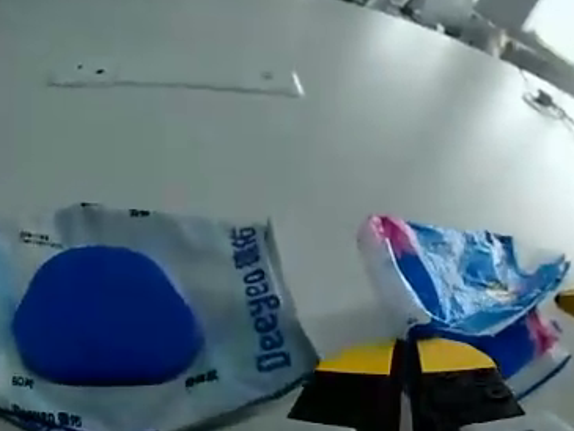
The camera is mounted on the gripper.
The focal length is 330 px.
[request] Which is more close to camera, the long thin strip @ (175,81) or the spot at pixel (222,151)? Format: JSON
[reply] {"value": "spot at pixel (222,151)"}
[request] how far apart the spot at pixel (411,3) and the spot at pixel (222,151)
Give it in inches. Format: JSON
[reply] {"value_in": 86.2}
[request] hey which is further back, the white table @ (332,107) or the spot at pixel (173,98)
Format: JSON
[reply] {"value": "white table @ (332,107)"}
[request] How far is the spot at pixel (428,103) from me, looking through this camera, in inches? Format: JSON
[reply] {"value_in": 17.2}
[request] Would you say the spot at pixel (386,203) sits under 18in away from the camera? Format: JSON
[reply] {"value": true}
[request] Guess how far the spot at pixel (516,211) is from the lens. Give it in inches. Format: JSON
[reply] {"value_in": 12.1}
